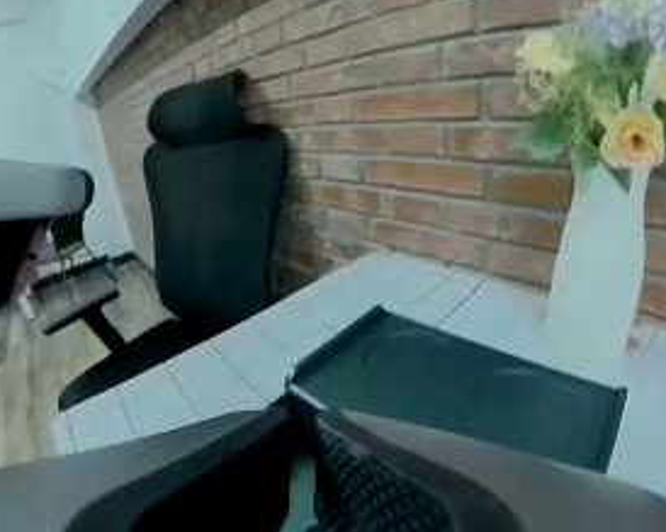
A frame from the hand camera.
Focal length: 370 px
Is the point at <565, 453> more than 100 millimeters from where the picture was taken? yes
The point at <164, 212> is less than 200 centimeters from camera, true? yes
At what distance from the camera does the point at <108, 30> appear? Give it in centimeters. Roughly 108.4 centimeters from the viewpoint.
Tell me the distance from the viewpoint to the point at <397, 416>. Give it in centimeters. About 26.9 centimeters.
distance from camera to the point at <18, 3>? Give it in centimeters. The camera is 176.9 centimeters from the point at <18, 3>.
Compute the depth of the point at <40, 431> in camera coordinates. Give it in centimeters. Roughly 118.3 centimeters.
